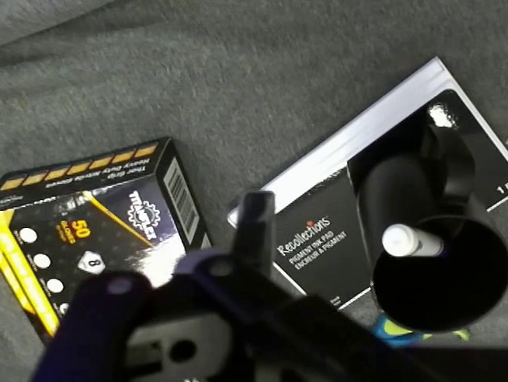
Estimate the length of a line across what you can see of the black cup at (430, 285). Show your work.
True span ≈ 8.3 cm
Opposite edges: (393, 320), (493, 229)
Span in pixels = √((493 - 393)² + (320 - 229)²) = 135 px
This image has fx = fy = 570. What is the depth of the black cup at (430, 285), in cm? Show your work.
Distance = focal length · true span / span in pixels = 570 · 8.3 / 135 = 35.0 cm
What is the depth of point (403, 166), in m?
0.399
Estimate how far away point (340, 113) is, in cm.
42.7
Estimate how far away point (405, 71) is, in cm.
41.5
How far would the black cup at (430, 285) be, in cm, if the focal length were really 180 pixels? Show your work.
Distance = focal length · true span / span in pixels = 180 · 8.3 / 135 = 11.1 cm
